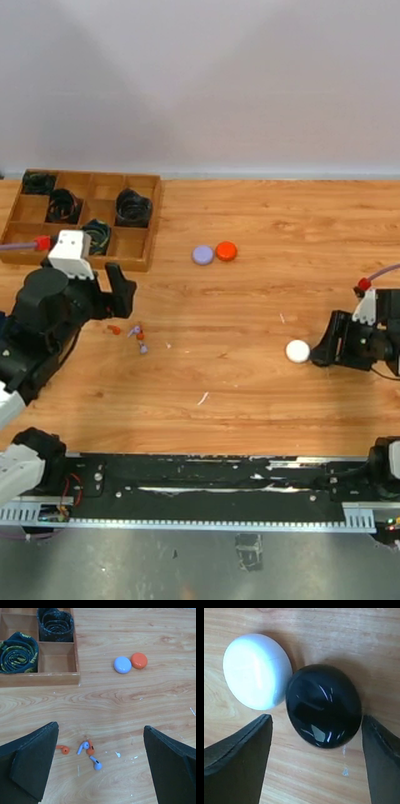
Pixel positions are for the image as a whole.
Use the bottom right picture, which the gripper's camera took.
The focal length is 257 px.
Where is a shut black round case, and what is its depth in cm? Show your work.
Position in the image: (322, 705)
Edge pixels: (304, 667), (343, 745)
Span in pixels = sqrt((343 - 304)**2 + (745 - 667)**2) = 87 px
Physical span ~ 4.7 cm
Distance = focal length * physical span / span in pixels = 257 * 4.7 / 87 = 13.9 cm
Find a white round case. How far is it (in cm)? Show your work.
Position in the image: (257, 672)
Edge pixels: (245, 706), (266, 636)
Span in pixels = sqrt((266 - 245)**2 + (706 - 636)**2) = 73 px
Physical span ~ 4.7 cm
Distance = focal length * physical span / span in pixels = 257 * 4.7 / 73 = 16.5 cm
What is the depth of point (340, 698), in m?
0.131
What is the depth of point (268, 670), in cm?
14.8
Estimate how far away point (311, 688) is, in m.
0.134
